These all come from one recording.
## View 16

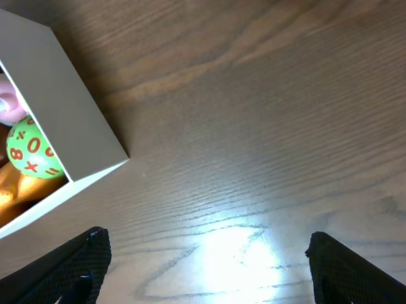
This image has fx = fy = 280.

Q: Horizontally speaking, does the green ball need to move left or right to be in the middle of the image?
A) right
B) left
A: A
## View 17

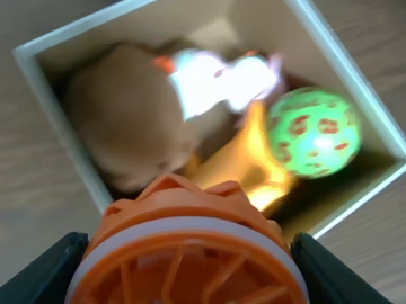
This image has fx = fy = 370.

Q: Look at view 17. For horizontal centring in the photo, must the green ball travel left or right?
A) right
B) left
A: B
